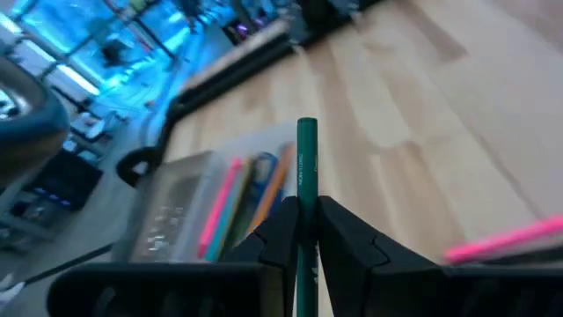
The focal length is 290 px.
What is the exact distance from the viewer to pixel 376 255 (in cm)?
6.3

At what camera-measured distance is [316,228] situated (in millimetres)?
97

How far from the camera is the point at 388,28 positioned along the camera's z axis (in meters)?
0.40

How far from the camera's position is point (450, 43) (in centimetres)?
32.1

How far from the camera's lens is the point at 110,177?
9.251ft

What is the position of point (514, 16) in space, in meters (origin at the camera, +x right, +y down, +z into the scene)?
(0.242, -0.152, 0.296)

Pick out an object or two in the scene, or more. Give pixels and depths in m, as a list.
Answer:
- shaft [306,190]: 0.098 m
- green pencil [306,151]: 0.099 m

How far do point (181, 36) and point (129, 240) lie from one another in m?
3.96

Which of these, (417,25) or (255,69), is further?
(255,69)

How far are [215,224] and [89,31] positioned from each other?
4336 mm

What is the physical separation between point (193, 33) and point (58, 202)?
8.271 ft

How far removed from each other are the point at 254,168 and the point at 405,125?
17.6 centimetres

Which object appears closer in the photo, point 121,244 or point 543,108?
point 543,108

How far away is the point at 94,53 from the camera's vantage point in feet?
12.00

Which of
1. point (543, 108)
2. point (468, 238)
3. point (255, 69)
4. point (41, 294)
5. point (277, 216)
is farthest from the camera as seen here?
point (41, 294)

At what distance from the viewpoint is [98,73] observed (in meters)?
3.75

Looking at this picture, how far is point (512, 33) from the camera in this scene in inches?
11.12

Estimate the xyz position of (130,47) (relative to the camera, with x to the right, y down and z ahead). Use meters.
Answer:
(-2.027, -1.510, 3.741)
